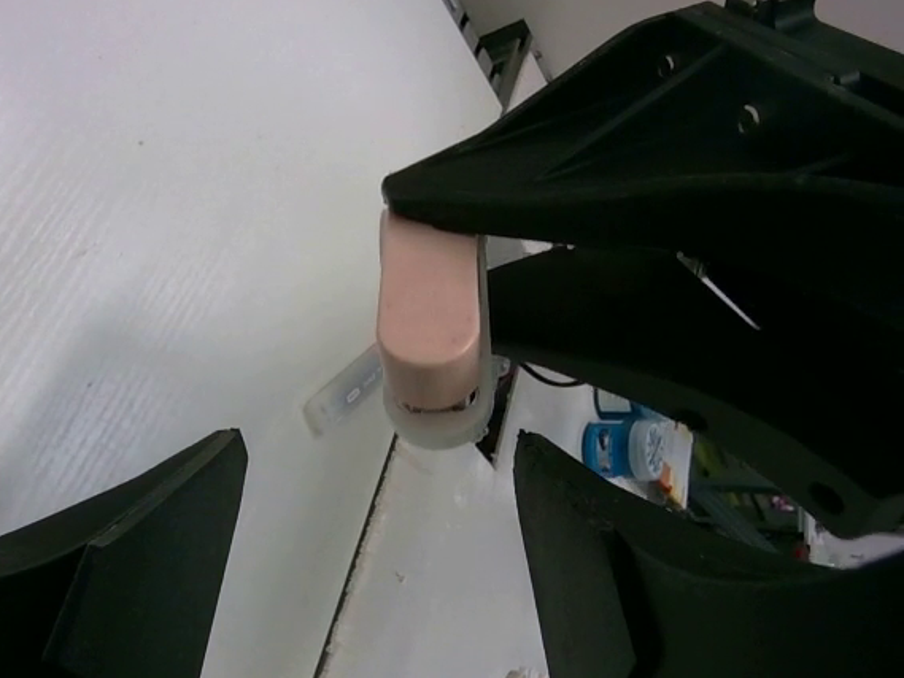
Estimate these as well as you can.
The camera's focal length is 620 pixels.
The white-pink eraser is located 1.5 inches from the end effector's fingertips.
